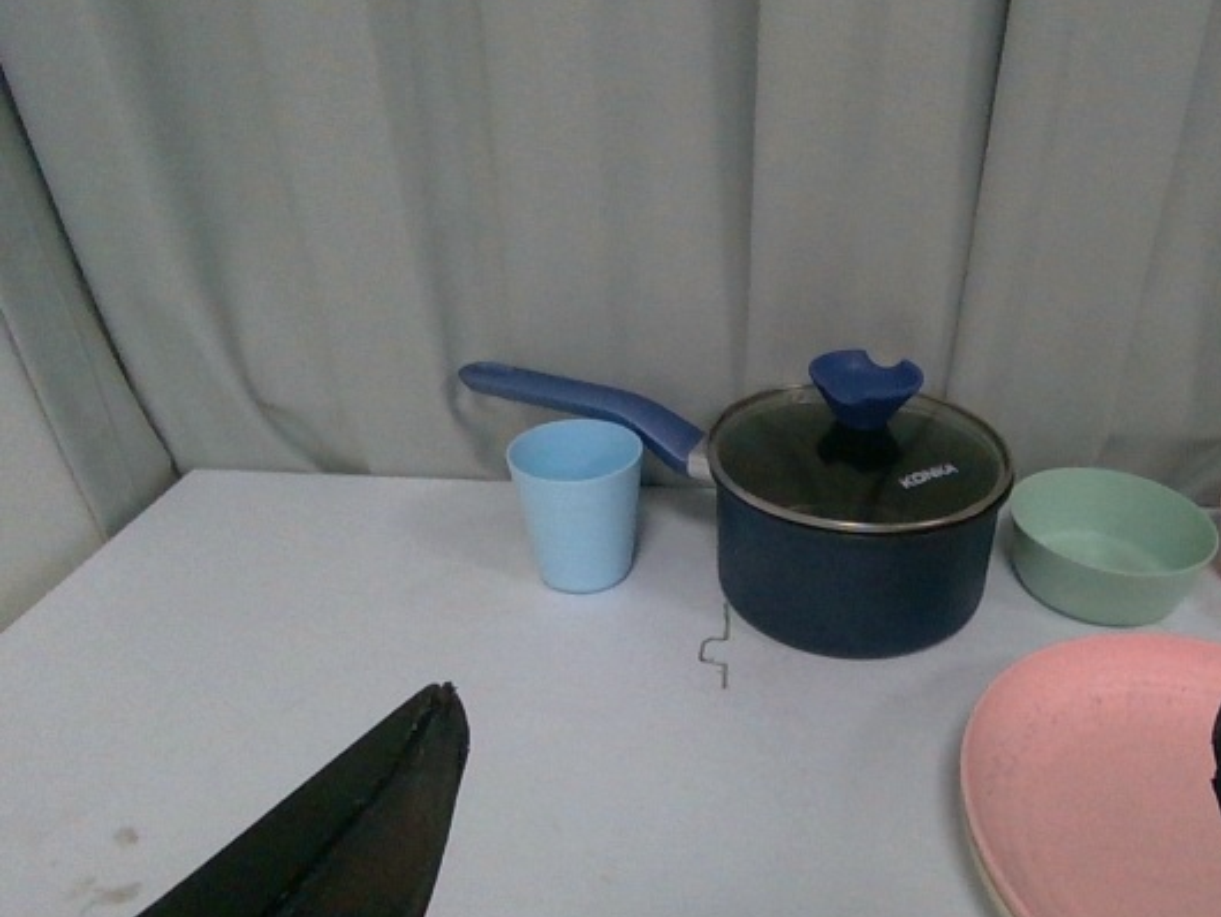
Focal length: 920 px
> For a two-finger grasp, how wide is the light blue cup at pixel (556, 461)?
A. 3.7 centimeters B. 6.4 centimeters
B
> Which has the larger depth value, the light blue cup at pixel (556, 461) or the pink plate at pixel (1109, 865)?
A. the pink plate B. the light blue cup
B
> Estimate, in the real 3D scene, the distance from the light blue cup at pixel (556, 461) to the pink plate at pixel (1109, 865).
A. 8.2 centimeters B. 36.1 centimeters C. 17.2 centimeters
B
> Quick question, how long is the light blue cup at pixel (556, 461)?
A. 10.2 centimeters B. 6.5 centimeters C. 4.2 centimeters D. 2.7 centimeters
A
